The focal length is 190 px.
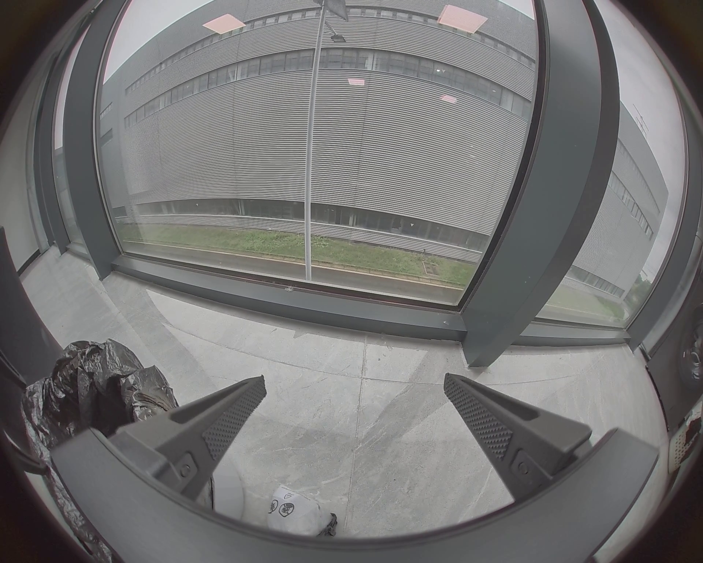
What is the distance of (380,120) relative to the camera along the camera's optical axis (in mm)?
280

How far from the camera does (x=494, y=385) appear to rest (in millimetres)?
358

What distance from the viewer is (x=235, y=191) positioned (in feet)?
1.266

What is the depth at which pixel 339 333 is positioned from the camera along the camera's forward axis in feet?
1.482

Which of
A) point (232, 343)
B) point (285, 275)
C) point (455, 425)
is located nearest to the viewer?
point (455, 425)

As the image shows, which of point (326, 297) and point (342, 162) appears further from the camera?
point (326, 297)

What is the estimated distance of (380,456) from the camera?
0.822 ft

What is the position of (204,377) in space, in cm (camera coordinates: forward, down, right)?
(31.6, 19.6, -30.5)

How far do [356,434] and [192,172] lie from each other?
695mm

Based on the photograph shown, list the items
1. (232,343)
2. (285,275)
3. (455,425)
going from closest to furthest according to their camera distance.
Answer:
(455,425)
(232,343)
(285,275)

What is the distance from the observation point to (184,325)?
1.321 feet

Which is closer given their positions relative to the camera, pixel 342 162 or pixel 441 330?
pixel 342 162

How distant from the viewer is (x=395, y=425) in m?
0.295

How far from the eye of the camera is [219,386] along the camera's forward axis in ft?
1.039

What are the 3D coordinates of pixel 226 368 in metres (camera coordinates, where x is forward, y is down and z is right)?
(0.343, 0.180, -0.262)

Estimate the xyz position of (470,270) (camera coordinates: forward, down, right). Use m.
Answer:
(0.427, -0.032, 0.302)

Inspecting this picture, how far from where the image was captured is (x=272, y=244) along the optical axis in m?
0.457

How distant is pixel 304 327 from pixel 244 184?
1.214 feet

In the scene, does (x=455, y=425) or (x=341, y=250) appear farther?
(x=341, y=250)

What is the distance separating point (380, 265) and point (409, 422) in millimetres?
343

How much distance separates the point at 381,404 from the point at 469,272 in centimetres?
36.8

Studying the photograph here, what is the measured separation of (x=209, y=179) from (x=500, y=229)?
694 mm

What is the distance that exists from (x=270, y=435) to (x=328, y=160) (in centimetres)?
51.7
